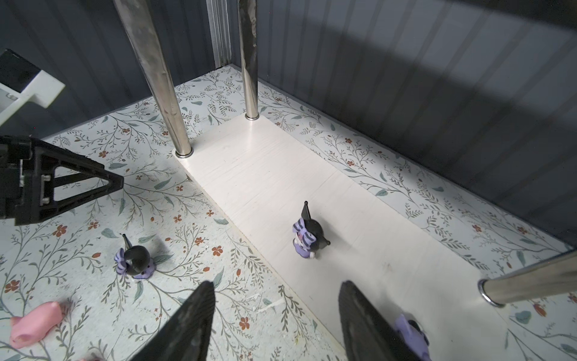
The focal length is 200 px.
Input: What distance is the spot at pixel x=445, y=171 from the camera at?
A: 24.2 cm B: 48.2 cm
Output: B
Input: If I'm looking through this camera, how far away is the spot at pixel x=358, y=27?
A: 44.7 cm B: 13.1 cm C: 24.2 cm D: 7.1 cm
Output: A
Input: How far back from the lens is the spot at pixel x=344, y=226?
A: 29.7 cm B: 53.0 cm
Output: A
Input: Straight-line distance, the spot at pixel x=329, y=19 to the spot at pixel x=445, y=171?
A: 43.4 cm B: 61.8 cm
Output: A
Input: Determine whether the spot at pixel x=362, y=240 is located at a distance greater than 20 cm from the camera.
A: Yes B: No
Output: A
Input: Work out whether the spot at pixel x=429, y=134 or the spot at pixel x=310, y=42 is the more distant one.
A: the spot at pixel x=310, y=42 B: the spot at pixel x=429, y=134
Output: A
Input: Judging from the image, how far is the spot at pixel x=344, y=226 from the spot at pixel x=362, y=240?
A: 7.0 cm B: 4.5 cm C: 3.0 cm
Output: C
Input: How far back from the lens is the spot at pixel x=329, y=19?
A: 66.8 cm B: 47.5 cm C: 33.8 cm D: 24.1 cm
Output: B
